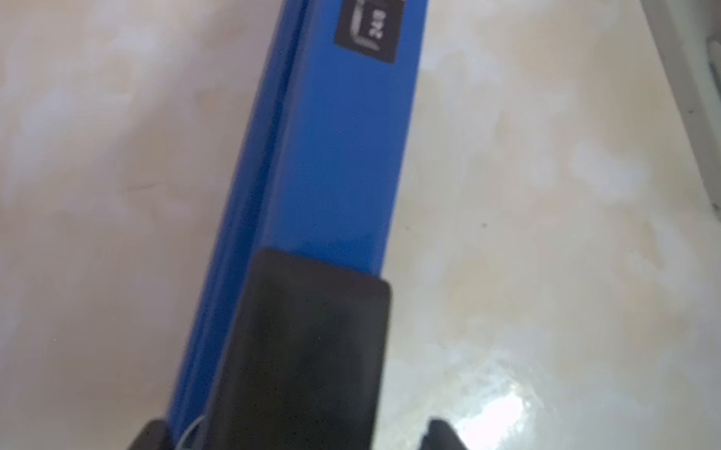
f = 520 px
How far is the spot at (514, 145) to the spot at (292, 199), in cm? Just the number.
9
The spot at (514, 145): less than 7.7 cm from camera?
no
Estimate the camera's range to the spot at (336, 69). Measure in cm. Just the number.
10
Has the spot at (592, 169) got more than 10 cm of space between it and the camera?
yes
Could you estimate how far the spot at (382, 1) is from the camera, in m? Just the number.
0.10
